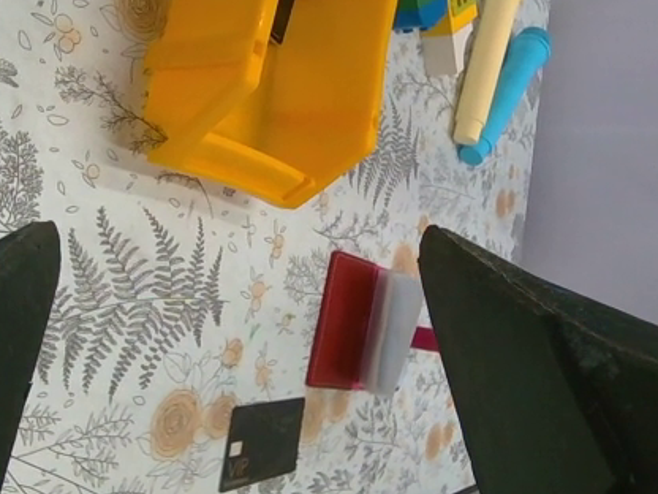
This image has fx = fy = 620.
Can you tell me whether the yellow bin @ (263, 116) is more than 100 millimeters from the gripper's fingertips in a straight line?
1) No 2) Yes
2) Yes
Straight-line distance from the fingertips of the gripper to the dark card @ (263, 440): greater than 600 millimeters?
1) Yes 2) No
2) No
